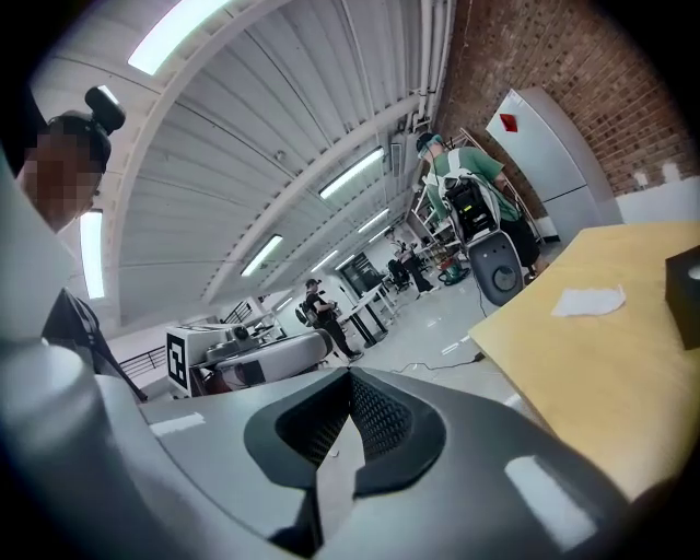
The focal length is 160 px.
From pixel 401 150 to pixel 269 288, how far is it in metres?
4.366

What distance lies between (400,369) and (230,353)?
75.21 inches

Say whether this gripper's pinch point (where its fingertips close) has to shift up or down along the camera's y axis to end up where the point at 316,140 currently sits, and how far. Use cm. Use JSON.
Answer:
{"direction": "up", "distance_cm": 187.9}

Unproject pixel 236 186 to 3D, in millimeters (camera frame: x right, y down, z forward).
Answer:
(-1351, -1167, 1578)

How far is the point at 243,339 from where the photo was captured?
18.2cm

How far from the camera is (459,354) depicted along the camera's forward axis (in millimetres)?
1281

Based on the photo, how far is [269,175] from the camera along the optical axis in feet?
5.787

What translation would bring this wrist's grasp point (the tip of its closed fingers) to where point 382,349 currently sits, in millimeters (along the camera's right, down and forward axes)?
(514, 975, 2365)

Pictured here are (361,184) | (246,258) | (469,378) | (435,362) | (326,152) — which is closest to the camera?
(469,378)

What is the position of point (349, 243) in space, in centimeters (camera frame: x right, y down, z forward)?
(-1.4, -110.3, 439.1)

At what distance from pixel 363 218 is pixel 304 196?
6.713 feet

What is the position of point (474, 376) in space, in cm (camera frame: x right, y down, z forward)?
(92.4, 69.1, 96.3)

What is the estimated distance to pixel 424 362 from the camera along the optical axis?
1534 mm

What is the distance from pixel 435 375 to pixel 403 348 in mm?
845

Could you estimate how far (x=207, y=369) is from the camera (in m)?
0.121

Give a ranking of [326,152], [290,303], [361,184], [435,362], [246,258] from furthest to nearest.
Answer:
[290,303]
[361,184]
[246,258]
[326,152]
[435,362]

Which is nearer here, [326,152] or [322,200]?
[326,152]

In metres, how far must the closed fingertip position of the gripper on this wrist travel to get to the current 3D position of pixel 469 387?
1.359

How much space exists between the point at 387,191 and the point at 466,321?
3.837 metres

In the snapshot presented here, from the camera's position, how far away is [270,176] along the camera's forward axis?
1.795m

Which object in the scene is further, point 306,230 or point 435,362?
point 306,230

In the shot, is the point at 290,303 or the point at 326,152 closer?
the point at 326,152

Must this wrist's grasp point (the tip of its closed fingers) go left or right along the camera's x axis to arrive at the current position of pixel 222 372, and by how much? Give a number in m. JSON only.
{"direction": "left", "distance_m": 0.115}

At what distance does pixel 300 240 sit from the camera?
3.818 metres

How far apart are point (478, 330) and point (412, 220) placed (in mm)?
4632

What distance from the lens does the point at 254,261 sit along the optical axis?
106.25 inches

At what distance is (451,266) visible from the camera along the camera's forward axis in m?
2.902
